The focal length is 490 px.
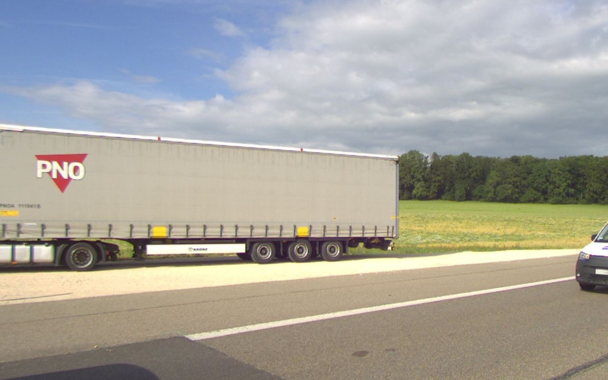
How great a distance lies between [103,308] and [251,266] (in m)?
8.19

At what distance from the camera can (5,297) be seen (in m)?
9.79

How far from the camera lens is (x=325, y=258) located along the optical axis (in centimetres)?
1820

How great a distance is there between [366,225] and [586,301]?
10447mm

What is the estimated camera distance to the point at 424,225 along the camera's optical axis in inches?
2777

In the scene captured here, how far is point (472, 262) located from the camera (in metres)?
17.5

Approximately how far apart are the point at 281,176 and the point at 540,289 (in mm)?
9694

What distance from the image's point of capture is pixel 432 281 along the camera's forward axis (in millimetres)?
11878

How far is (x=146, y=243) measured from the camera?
16170 mm

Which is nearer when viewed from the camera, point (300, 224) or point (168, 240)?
point (168, 240)

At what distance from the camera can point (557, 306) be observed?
27.0ft

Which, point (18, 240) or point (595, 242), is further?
point (18, 240)

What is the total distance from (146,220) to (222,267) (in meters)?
2.76

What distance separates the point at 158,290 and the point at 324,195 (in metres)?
8.79

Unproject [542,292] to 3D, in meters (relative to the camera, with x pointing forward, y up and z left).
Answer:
(10.00, -2.08, -5.07)

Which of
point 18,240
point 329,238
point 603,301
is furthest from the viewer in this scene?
point 329,238

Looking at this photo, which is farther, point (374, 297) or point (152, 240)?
point (152, 240)

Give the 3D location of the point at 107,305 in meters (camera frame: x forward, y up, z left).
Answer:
(8.60, -1.94, 3.41)

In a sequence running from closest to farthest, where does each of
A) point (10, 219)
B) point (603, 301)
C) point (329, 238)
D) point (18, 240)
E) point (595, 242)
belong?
point (603, 301)
point (595, 242)
point (10, 219)
point (18, 240)
point (329, 238)

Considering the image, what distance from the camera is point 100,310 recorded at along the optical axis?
807 centimetres

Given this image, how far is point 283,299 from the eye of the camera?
9.13m

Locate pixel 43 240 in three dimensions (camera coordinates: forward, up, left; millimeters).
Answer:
(16331, -1583, 8435)

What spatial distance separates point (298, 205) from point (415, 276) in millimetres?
5975
